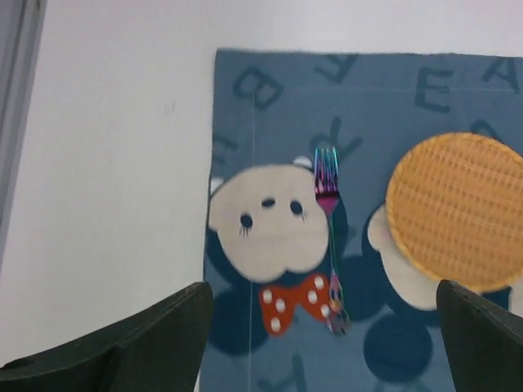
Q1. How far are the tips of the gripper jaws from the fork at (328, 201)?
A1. approximately 293 mm

